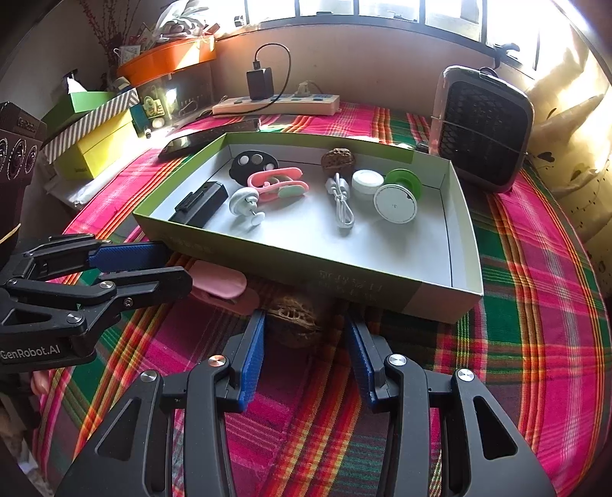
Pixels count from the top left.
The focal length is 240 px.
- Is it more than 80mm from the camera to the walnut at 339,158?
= yes
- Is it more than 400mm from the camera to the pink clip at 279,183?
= no
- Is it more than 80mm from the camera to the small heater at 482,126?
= yes
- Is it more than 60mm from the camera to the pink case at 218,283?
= yes
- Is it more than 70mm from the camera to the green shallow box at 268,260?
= yes
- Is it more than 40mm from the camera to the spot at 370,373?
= yes
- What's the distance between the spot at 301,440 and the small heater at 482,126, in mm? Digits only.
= 299
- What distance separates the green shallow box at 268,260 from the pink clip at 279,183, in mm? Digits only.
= 85
